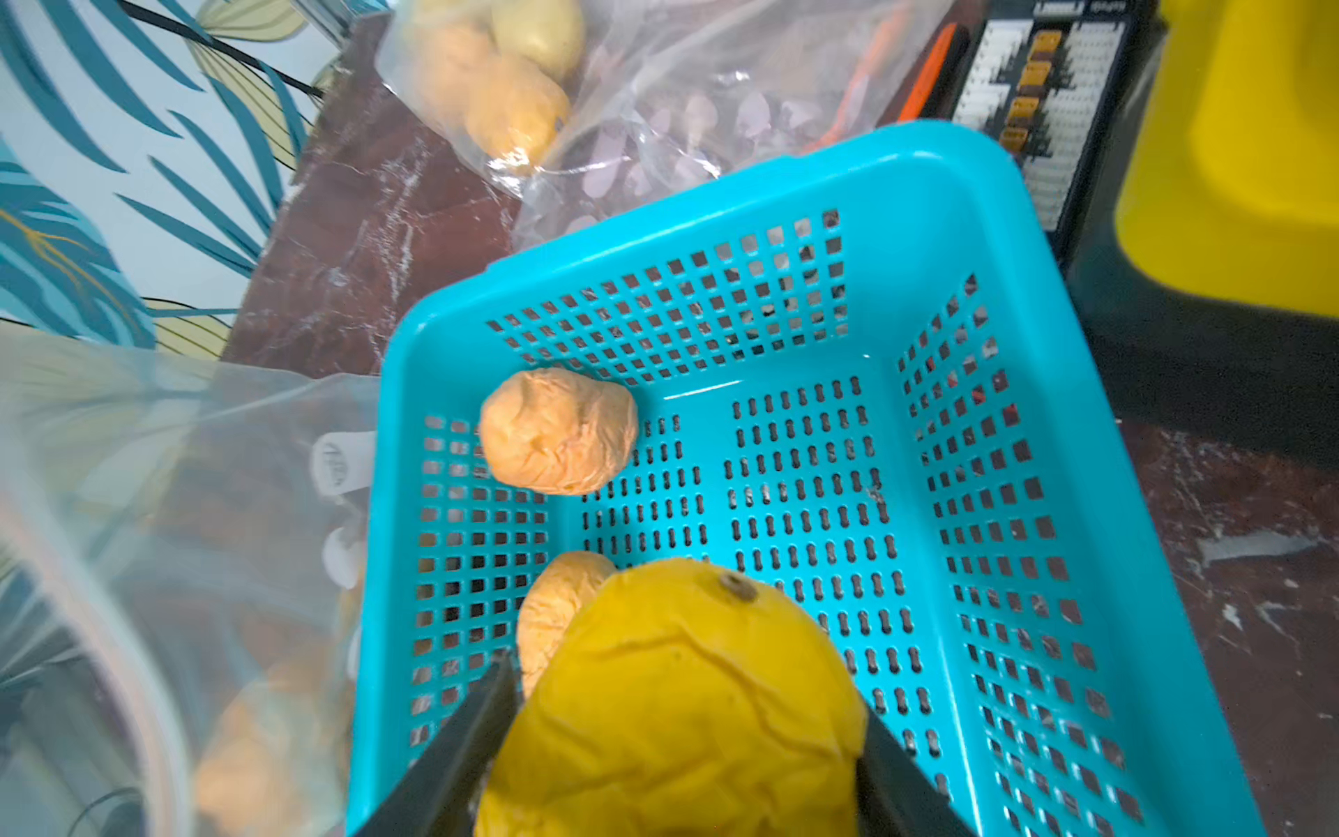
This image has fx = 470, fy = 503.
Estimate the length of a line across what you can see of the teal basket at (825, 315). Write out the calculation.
Real span ≈ 26.6 cm
Edge pixels: (375, 474), (1134, 480)
Apparent span = √((1134 − 375)² + (480 − 474)²) = 759 px
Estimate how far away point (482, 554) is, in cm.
24.1
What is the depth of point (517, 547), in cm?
25.8
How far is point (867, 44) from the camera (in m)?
0.26
